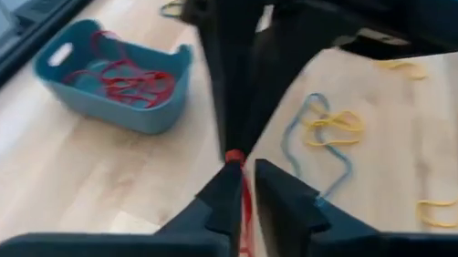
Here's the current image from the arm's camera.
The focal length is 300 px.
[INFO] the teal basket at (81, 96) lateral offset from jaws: Left: 146 mm
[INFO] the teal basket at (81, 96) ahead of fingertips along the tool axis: 182 mm
